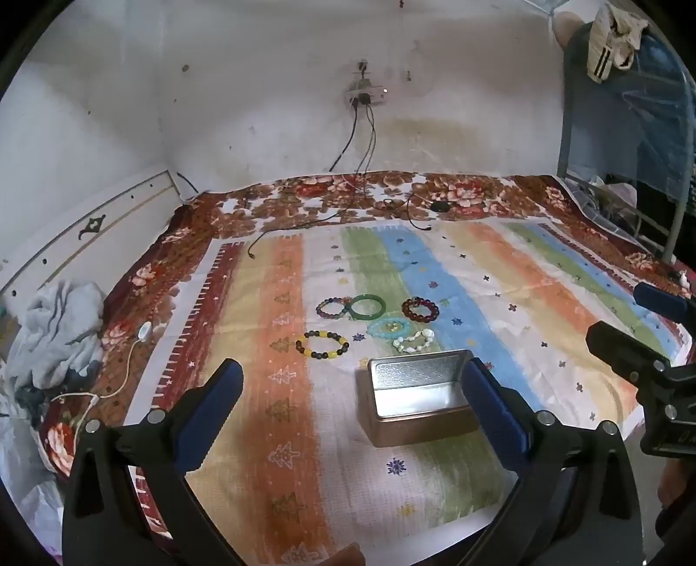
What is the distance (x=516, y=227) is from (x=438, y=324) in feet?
2.206

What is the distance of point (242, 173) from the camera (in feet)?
3.609

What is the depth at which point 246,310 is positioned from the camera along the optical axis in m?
0.518

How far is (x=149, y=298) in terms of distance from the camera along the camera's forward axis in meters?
0.535

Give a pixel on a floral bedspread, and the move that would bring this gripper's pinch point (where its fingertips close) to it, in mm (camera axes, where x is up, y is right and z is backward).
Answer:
[305, 196], offset (408, -192, -912)

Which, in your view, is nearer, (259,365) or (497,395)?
(497,395)

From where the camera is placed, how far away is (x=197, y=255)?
71.4cm

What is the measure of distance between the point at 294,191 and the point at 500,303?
3.017 feet

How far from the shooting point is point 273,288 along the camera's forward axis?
0.580 metres

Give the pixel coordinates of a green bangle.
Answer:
[368,306]

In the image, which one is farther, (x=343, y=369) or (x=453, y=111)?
(x=453, y=111)

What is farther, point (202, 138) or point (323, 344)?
point (202, 138)

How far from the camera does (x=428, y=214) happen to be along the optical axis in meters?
0.932

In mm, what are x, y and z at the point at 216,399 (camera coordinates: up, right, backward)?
(-41, -50, -83)

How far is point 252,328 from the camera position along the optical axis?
0.475m

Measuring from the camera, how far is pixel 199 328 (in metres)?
0.471

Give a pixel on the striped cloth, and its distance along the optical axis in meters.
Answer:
(270, 331), 0.466 meters

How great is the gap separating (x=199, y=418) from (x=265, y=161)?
48.77 inches

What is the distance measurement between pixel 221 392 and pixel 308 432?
0.255 m

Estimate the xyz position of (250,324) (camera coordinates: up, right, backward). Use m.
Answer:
(-0.071, -0.195, -0.483)
